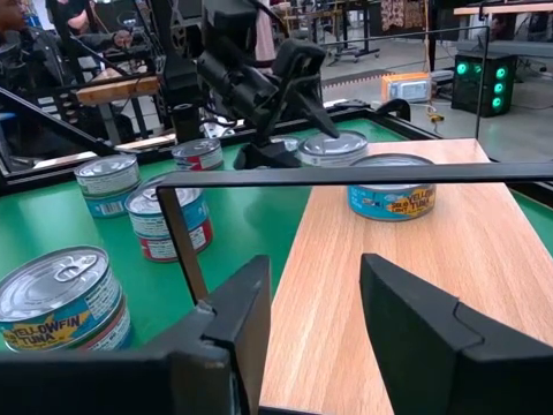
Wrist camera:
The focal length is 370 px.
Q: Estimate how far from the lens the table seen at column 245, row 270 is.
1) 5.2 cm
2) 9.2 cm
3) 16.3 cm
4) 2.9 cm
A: 2
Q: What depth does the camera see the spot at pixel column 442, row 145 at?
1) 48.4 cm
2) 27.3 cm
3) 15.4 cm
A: 1
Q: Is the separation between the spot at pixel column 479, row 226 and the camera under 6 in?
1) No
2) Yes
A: 1
